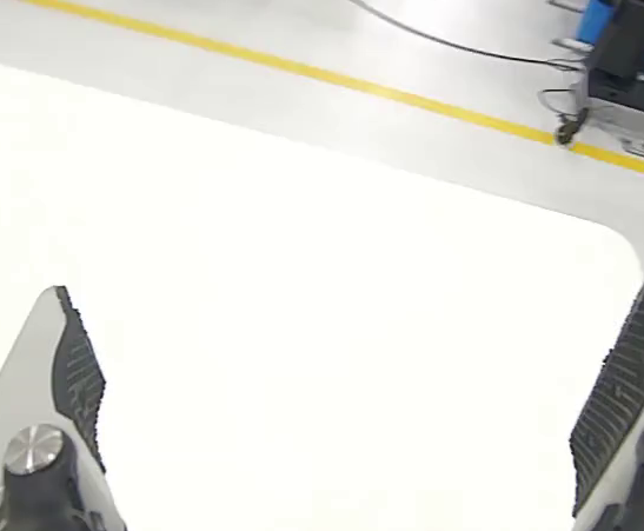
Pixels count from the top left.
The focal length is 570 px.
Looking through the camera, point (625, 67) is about 6.7 ft away.
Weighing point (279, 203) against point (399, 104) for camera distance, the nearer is point (279, 203).
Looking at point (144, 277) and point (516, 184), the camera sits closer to point (144, 277).
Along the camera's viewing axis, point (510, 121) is 7.0 ft out.
